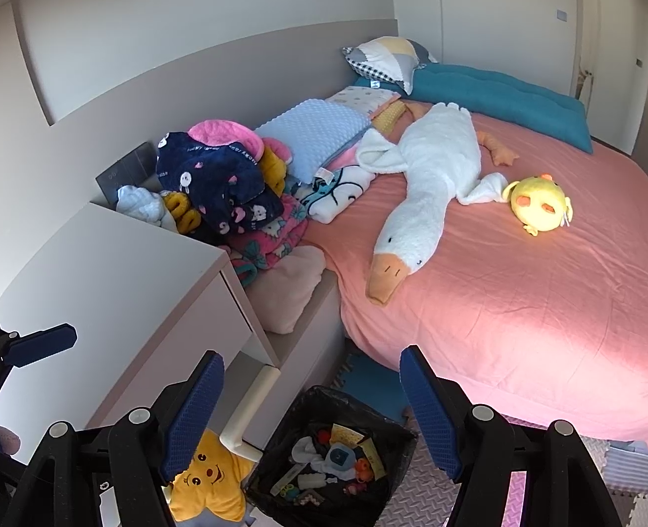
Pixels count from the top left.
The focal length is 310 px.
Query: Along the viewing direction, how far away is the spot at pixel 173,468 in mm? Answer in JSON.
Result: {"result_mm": 63}
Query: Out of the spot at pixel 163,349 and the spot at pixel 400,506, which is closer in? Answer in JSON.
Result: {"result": "spot at pixel 163,349"}
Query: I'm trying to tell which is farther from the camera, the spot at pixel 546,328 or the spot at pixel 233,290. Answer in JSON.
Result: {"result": "spot at pixel 546,328"}
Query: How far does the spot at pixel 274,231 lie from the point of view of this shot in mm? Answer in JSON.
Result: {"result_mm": 676}
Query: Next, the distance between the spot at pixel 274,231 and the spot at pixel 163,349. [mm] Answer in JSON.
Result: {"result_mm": 415}
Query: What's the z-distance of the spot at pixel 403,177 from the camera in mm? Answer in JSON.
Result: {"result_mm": 916}
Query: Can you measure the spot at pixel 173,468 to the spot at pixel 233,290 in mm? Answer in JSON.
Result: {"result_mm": 351}
